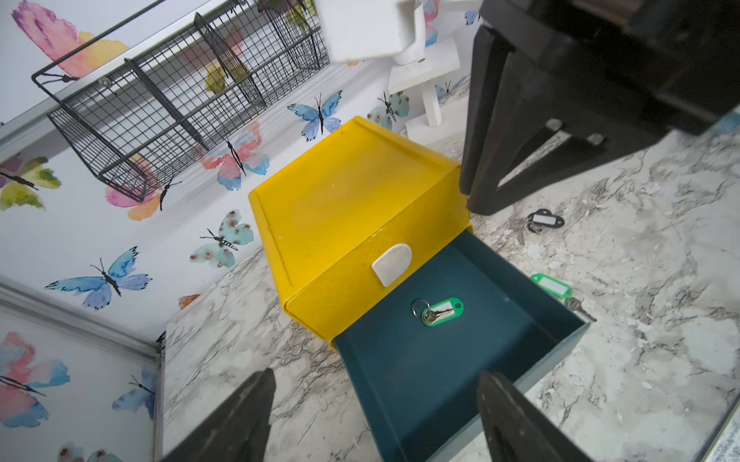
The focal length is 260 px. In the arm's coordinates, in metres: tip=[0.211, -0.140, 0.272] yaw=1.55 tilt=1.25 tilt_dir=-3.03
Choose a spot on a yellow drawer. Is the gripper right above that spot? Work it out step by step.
Yellow drawer: at (368, 193)
Spot straight below the gripper: (443, 438)
Offset right in the picture ≈ -0.022 m
Offset up in the picture ≈ 0.165 m
Picture right, in the arm's axes = (cos(yaw), sin(yaw)) = (cos(1.55), sin(1.55)) = (0.021, 1.000)
Picture up, in the arm's axes = (-sin(yaw), cos(yaw)) = (-1.000, 0.021)
Move = offset right × picture right + offset up × picture up = -0.022 × (0.021, 1.000) + 0.165 × (-1.000, 0.021) = (-0.165, -0.019) m
New position = tip + move = (0.211, -0.140) + (-0.165, -0.019) = (0.046, -0.159) m
Length of the move = √((-0.165)² + (-0.019)²) = 0.166 m
Lined up (within 0.02 m)? 0.166 ≥ 0.02, so no
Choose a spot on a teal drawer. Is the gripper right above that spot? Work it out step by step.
Teal drawer: at (414, 366)
Spot straight below the gripper: (443, 438)
Offset right in the picture ≈ -0.027 m
Offset up in the picture ≈ 0.064 m
Picture right, in the arm's axes = (cos(yaw), sin(yaw)) = (cos(1.55), sin(1.55)) = (0.021, 1.000)
Picture up, in the arm's axes = (-sin(yaw), cos(yaw)) = (-1.000, 0.021)
Move = offset right × picture right + offset up × picture up = -0.027 × (0.021, 1.000) + 0.064 × (-1.000, 0.021) = (-0.065, -0.026) m
New position = tip + move = (0.211, -0.140) + (-0.065, -0.026) = (0.146, -0.166) m
Length of the move = √((-0.065)² + (-0.026)²) = 0.070 m
Lined up (within 0.02 m)? 0.070 ≥ 0.02, so no
